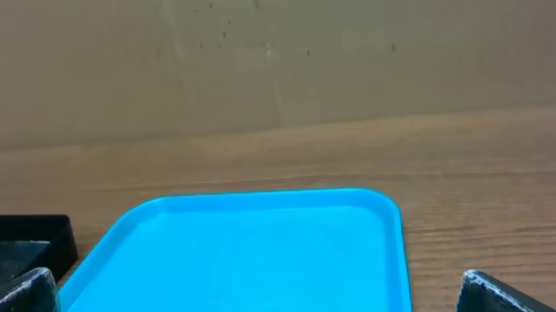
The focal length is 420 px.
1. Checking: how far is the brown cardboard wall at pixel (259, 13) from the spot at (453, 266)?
Approximately 16.0 inches.
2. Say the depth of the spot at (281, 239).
Estimated at 15.8 inches.
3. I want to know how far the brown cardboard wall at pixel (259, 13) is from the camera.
Close to 22.7 inches.
